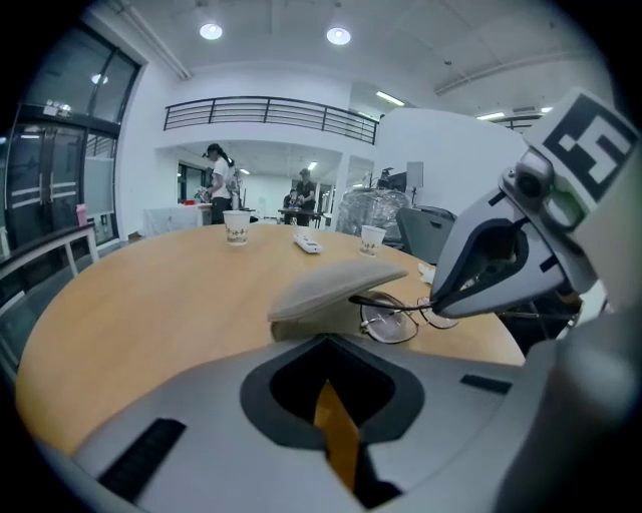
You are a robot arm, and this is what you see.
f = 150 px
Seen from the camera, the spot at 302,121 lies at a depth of 286.4 cm.
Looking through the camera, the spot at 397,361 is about 6.3 cm away.
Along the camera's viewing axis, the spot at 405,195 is 111.3 cm out.
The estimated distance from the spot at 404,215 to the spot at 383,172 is 95.4 cm.
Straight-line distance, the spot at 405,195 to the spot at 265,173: 513.4 cm.
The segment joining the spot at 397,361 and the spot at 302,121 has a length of 433.0 cm.
